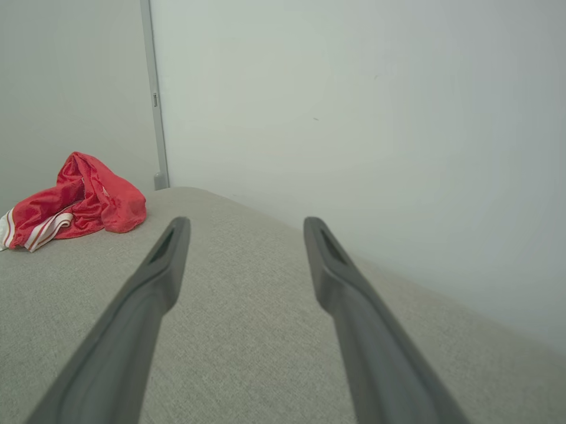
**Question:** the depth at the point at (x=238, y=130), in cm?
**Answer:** Looks like 75.6 centimeters.

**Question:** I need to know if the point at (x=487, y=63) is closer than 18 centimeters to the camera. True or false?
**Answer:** false

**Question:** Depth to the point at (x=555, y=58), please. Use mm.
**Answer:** Close to 392 millimeters.

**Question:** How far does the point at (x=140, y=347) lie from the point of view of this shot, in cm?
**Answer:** 6.3 centimeters from the camera.

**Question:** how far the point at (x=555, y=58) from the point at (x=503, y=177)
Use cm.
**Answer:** Estimated: 16.6 centimeters.

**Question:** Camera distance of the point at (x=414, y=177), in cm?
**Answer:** The camera is 54.1 centimeters from the point at (x=414, y=177).

